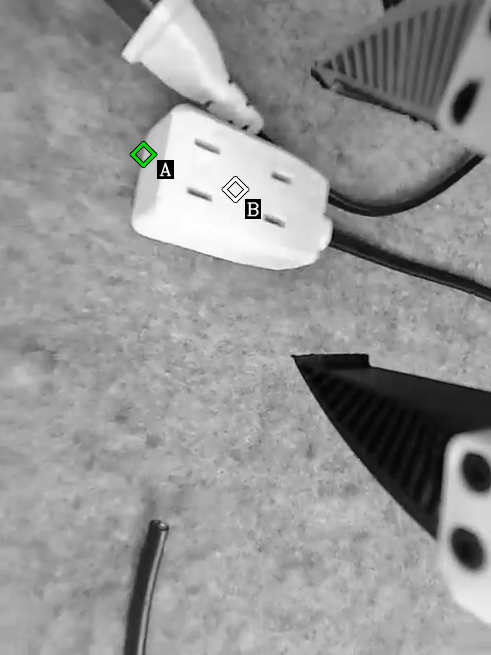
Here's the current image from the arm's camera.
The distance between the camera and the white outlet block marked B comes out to 0.112 meters.
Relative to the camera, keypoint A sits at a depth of 0.118 meters.
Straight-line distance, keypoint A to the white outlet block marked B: 0.027 meters.
